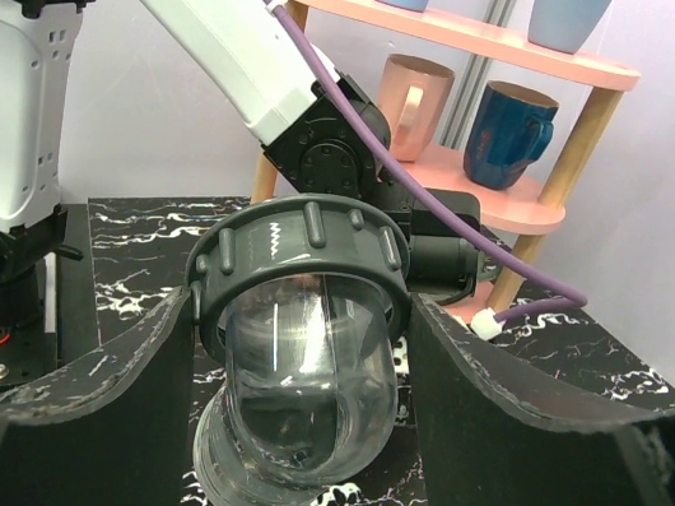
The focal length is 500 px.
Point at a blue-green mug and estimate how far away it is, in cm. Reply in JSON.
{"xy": [510, 137], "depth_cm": 54.9}
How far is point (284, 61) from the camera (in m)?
0.292
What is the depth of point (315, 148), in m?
0.293
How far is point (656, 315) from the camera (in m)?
0.685
